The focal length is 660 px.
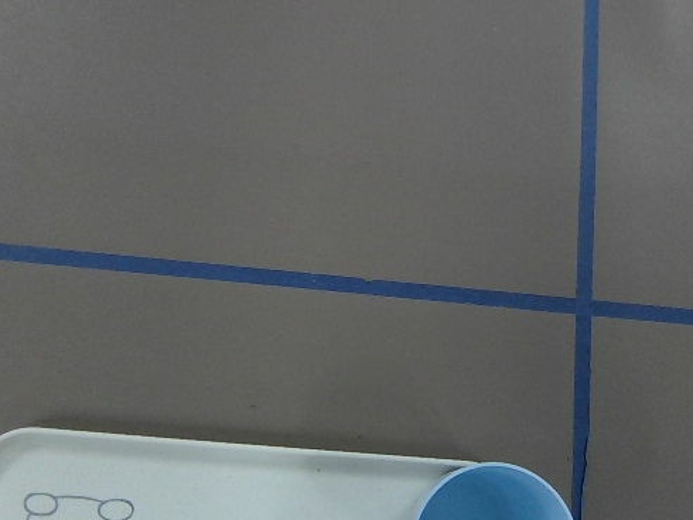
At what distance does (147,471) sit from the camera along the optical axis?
372 mm

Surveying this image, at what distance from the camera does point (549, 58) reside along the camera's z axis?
43.6 cm

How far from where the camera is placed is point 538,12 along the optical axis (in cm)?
44.4

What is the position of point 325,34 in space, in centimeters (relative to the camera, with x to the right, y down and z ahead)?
(-1.3, -14.8, 44.0)

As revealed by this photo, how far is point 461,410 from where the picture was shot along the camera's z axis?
0.381 meters

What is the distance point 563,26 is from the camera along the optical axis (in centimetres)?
44.2

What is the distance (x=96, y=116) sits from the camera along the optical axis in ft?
1.398

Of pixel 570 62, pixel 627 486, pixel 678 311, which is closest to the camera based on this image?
pixel 627 486

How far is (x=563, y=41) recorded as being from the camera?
0.439 meters

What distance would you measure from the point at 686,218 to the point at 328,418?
25.8cm

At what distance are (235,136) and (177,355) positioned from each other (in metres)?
0.141

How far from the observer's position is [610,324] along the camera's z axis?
39.3 cm

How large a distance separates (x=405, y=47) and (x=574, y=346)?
0.222 m

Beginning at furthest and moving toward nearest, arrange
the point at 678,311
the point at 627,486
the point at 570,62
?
1. the point at 570,62
2. the point at 678,311
3. the point at 627,486

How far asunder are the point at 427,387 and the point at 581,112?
207 mm

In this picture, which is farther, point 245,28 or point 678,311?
point 245,28

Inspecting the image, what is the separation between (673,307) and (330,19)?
0.945 ft

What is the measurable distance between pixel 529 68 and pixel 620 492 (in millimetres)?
273

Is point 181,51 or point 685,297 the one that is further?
point 181,51

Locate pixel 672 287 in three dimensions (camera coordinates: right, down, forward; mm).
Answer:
(203, 17, 399)

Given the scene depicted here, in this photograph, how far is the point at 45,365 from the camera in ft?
1.276

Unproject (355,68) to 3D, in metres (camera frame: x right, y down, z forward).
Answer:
(0.006, -0.125, 0.434)

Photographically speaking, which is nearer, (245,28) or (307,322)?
(307,322)
